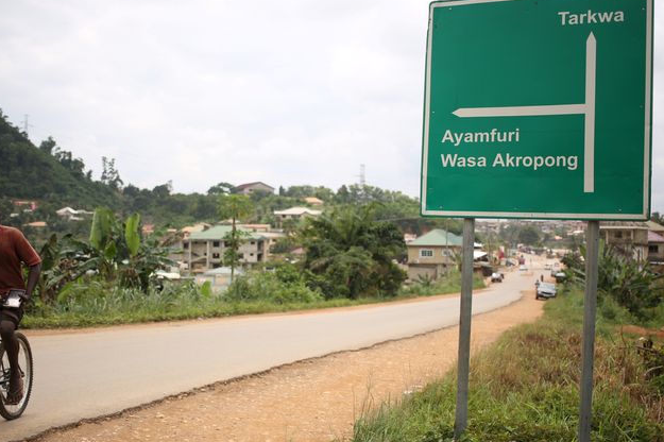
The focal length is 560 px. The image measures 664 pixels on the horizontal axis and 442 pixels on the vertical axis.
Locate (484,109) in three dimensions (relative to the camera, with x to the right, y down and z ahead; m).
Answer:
(1.04, -0.75, 3.82)

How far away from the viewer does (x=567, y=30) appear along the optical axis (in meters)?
3.67

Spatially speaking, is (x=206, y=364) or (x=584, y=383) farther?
(x=206, y=364)

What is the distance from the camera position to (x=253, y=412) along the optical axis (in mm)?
5762

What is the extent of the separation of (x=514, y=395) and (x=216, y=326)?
295 inches

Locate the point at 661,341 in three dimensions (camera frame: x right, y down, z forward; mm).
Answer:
(6675, 2446, 11571)

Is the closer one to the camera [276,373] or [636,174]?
[636,174]

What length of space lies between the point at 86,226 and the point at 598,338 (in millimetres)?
27825

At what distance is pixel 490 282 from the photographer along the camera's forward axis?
216 feet

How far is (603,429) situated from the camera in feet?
16.5

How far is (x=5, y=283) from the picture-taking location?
15.6 feet

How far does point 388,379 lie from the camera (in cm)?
780

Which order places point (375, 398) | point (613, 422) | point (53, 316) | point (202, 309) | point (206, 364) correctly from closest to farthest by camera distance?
point (613, 422) → point (375, 398) → point (206, 364) → point (53, 316) → point (202, 309)

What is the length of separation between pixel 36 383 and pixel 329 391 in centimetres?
336

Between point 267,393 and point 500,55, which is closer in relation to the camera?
point 500,55

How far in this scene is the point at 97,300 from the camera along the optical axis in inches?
487

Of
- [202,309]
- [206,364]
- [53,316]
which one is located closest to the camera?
[206,364]

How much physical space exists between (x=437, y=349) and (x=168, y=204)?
65.6m

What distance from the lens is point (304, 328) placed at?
12.6 meters

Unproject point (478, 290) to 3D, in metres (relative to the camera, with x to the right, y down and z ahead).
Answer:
(12.19, 5.80, 47.03)

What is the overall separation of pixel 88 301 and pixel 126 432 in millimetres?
8203

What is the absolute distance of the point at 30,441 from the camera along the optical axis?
4438 millimetres

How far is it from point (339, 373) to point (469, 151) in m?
5.05
